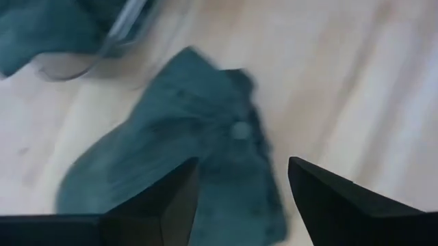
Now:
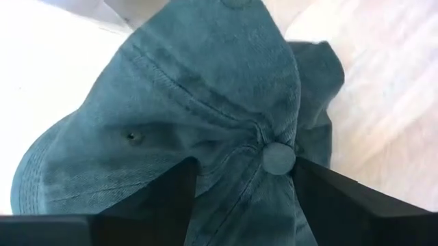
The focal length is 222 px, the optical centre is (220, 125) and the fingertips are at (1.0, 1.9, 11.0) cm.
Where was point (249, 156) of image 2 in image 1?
[223, 131]
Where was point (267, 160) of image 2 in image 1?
[234, 132]
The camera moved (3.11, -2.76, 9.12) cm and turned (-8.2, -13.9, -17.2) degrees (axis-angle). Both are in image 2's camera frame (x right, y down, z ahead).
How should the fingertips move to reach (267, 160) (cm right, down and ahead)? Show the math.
Same point in image 1: (234, 132)
Lens distortion: small
With the camera's turn undone = (234, 132) rotated by (8.2, 13.9, 17.2) degrees = (291, 112)
Parallax in y = 112 − 160 = -48 px
Pixels from centre = 112 − 125 = -13 px
Depth = (focal length × move down − pixels from centre × move ahead) / parallax = (222 × (-2.76) − (-13) × 9.12) / (-48) = (-612.72 − (-118.56)) / (-48) = -494.16 / (-48) = 10.3 cm
Right of the camera = (x − centre x) × depth / focal length = (267 − 220) × 10.3 / 222 = 2.2 cm
Down from the camera = (y − centre y) × depth / focal length = (160 − 125) × 10.3 / 222 = 1.6 cm
From the fingertips = (right, down, depth) − fingertips = (2.2, 1.6, 10.3) − (1.0, 1.9, 11.0) = (1.2, -0.3, -0.7) cm
If I closed now, would that point be between the fingertips? yes
